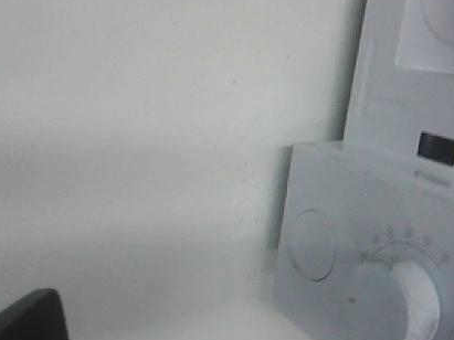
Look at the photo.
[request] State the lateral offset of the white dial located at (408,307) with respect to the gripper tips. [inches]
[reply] That's 2 in right.
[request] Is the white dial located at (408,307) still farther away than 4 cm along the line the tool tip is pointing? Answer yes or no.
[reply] yes
